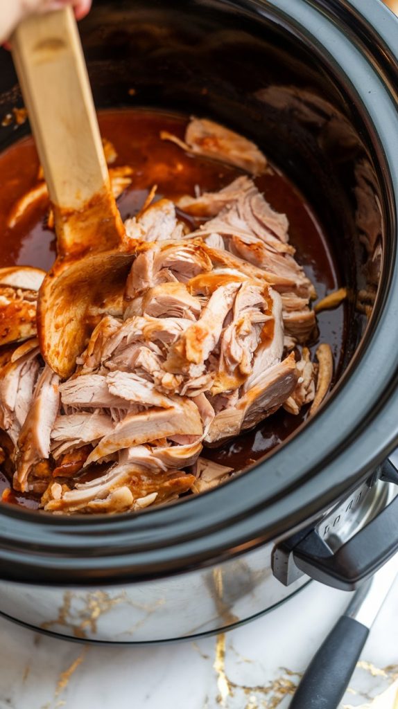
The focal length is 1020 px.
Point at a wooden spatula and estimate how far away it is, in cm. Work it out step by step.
Location: (68, 183)
Edge pixels: (52, 12), (71, 370)
Size in pixels = sqrt((71 - 52)**2 + (370 - 12)**2) = 359 px
Actual size ~ 18.9 cm
Depth = focal length * actual size / size in pixels = 1020 * 18.9 / 359 = 53.7 cm
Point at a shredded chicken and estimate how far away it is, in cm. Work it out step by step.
Location: (220, 145)
Edge pixels: (161, 131), (265, 161)
Size in pixels = sqrt((265 - 161)**2 + (161 - 131)**2) = 108 px
Actual size ~ 7.5 cm
Depth = focal length * actual size / size in pixels = 1020 * 7.5 / 108 = 70.8 cm
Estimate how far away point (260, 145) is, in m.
0.717
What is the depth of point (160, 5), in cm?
65.9
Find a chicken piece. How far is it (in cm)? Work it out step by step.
Location: (118, 491)
Edge pixels: (41, 500), (193, 480)
Size in pixels = sqrt((193 - 41)**2 + (500 - 480)**2) = 153 px
Actual size ~ 8.3 cm
Depth = focal length * actual size / size in pixels = 1020 * 8.3 / 153 = 55.3 cm
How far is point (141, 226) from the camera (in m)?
0.661
